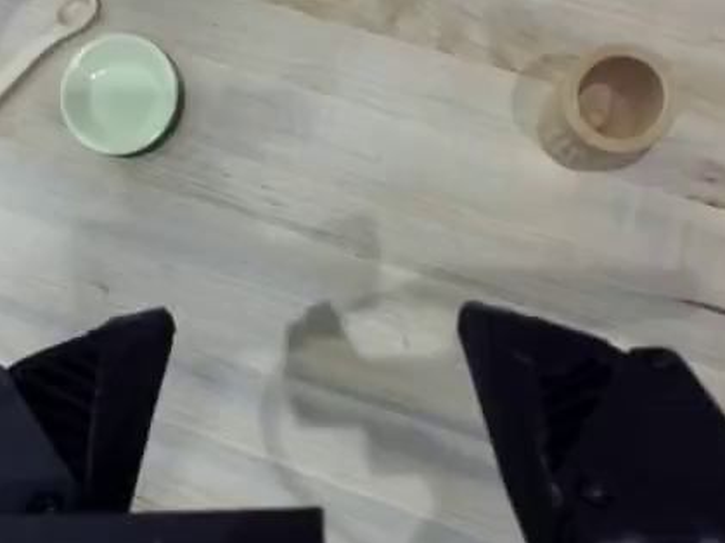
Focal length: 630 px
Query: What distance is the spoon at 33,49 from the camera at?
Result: 411 mm.
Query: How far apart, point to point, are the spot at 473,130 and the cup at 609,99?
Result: 80 mm.
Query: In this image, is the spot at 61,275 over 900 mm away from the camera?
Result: No.
